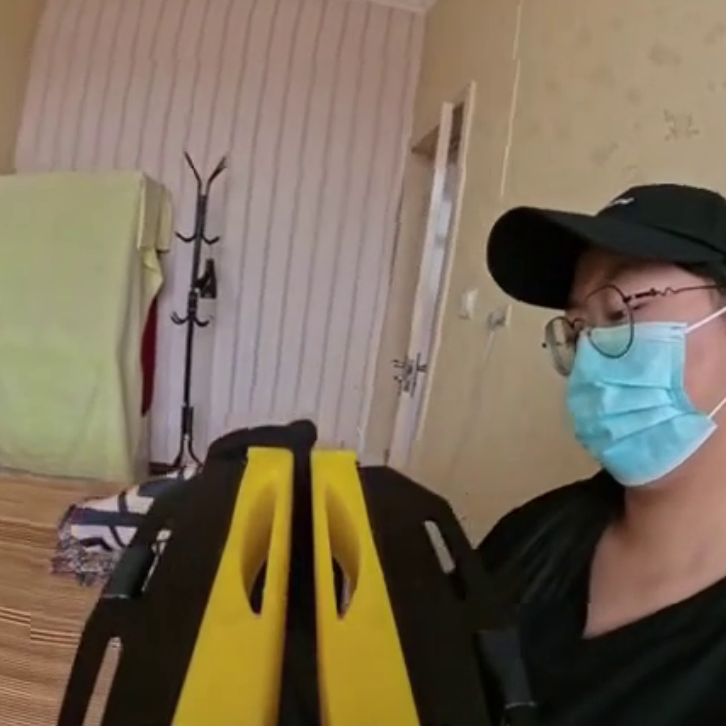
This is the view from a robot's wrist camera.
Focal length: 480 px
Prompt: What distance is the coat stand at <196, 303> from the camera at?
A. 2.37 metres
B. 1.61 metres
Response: A

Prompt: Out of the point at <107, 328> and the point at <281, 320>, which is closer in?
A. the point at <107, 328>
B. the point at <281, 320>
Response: A

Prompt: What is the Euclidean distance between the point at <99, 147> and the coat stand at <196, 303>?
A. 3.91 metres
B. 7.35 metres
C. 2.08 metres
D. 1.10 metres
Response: D

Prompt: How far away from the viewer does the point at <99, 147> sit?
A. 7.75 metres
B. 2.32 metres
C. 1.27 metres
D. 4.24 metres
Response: B

